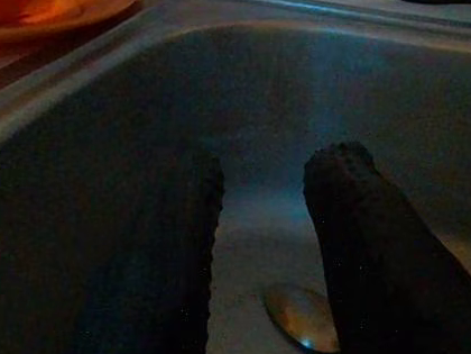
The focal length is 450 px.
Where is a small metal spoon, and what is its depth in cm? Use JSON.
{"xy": [303, 318], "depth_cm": 30.1}
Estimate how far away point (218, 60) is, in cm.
31.2
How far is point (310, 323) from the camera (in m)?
0.298
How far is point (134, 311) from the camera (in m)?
0.059
